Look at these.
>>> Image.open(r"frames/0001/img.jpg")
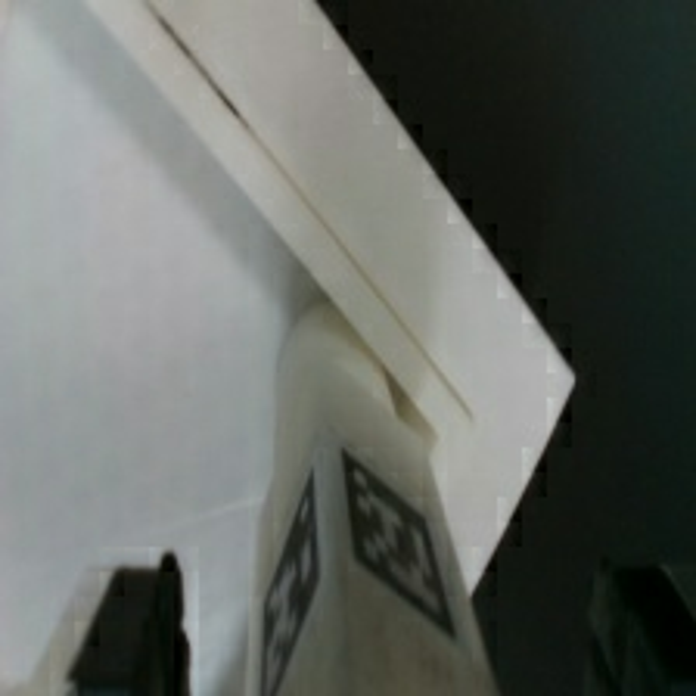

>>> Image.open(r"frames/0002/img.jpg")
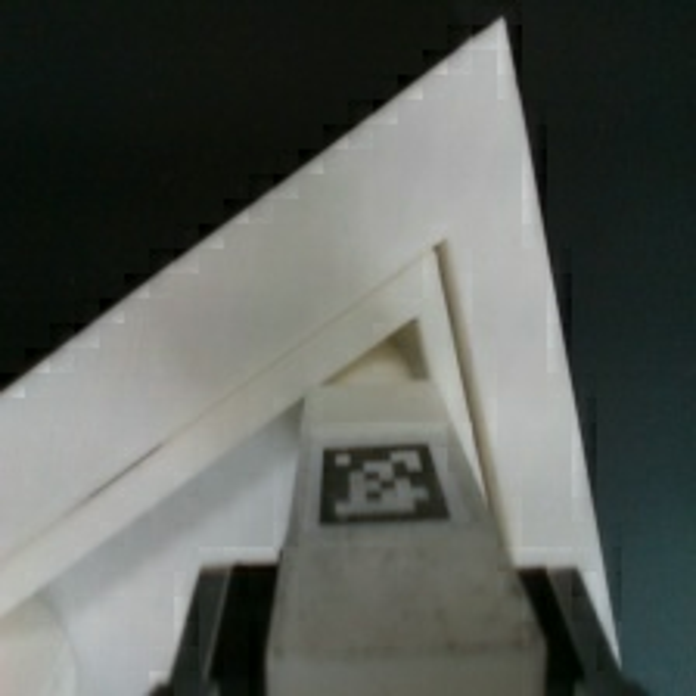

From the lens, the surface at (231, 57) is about 5.2 inches away.
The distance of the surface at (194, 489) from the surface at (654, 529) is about 5.5 inches.
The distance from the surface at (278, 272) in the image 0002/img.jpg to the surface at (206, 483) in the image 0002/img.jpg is 2.1 inches.
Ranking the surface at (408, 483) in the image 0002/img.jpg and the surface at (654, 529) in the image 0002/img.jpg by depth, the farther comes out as the surface at (654, 529) in the image 0002/img.jpg.
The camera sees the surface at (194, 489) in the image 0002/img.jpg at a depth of 5.7 inches.
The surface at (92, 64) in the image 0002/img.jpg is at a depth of 5.2 inches.
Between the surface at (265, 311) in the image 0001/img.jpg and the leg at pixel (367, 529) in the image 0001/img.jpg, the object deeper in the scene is the surface at (265, 311) in the image 0001/img.jpg.
